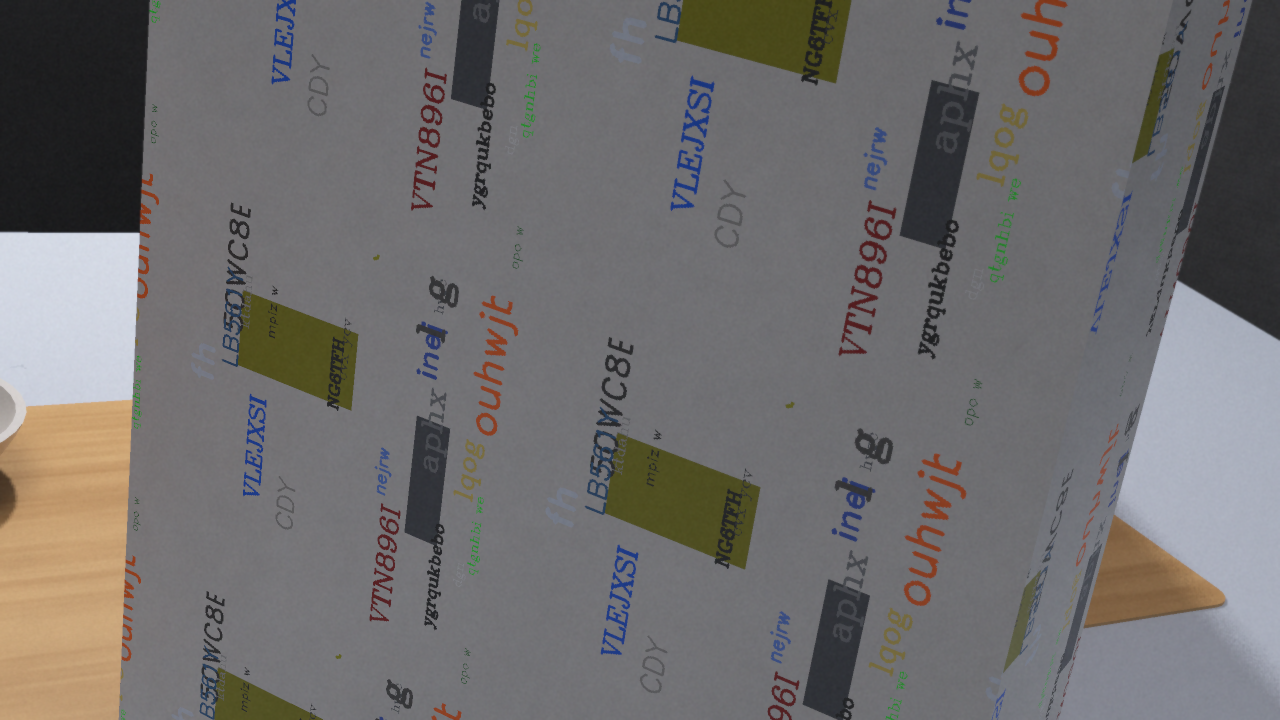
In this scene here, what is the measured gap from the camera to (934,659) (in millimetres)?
302

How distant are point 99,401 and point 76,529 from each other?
0.303ft

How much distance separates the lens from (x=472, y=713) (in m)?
0.36

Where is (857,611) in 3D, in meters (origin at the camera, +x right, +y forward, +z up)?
(0.036, 0.307, -0.042)

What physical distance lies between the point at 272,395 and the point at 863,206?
0.13m

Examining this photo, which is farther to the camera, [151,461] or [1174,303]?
[1174,303]

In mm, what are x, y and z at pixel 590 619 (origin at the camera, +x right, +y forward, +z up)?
(-9, 336, -47)

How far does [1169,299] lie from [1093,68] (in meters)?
0.07

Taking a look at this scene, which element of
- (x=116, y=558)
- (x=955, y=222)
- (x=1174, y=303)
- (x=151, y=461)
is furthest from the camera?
(x=1174, y=303)

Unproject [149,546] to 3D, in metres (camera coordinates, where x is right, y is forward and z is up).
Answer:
(-0.103, 0.391, -0.039)

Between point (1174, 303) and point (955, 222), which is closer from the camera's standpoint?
point (955, 222)

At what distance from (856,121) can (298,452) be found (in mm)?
138

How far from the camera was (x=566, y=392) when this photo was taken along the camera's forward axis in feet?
1.07

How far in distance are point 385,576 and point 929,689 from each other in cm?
11.2

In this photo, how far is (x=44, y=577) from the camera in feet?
1.70

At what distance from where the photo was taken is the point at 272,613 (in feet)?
1.24

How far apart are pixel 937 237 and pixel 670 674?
9.7 centimetres

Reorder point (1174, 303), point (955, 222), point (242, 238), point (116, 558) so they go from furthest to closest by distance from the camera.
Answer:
point (1174, 303), point (116, 558), point (242, 238), point (955, 222)

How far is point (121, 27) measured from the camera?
98.1 cm

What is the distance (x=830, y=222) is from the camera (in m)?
0.29

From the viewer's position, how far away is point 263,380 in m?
0.36

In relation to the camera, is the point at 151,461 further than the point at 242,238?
Yes

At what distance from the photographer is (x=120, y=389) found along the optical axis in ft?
2.10
